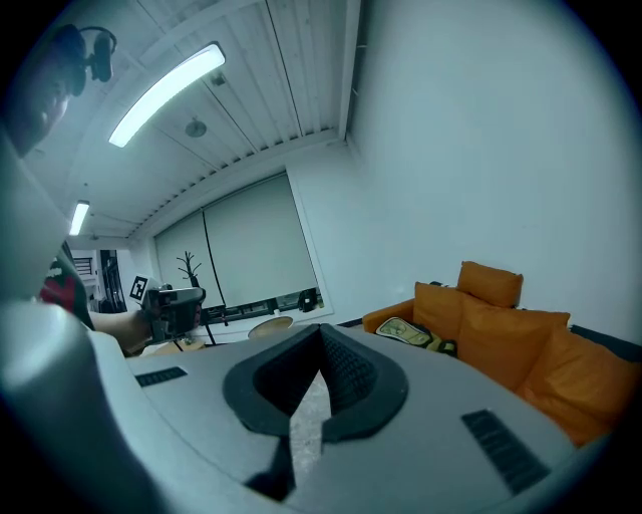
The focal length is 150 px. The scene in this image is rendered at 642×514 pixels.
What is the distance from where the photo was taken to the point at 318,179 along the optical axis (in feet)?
6.54

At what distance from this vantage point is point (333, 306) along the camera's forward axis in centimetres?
202.1

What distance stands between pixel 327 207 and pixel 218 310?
2.52 meters

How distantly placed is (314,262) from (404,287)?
3.866 ft

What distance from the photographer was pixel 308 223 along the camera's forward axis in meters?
2.01

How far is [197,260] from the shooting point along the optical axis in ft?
7.41

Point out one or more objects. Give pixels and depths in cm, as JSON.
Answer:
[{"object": "backpack", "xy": [413, 332], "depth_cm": 78.8}]

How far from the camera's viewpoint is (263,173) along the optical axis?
2.04 meters

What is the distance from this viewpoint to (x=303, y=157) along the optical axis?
198.3 centimetres

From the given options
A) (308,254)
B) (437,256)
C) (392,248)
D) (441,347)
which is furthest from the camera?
(308,254)

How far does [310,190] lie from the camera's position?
200.3 centimetres

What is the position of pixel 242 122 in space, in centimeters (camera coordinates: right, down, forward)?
(-93.4, -153.8, 134.0)

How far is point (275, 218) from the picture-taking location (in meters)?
2.14

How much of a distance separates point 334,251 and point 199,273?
7.876 ft

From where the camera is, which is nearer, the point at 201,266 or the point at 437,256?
the point at 437,256

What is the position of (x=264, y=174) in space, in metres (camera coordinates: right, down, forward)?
(-0.862, -1.192, 2.067)

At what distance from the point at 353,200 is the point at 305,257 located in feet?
3.40

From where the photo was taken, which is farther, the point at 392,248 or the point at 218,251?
the point at 218,251
